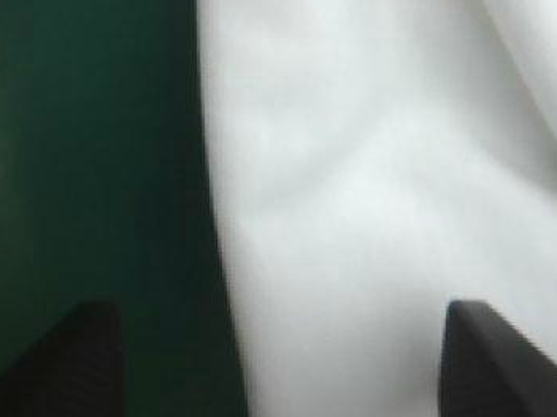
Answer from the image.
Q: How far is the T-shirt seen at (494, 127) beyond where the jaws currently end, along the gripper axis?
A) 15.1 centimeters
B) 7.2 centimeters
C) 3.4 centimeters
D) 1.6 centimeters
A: C
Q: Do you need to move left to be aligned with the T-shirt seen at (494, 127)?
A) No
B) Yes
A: A
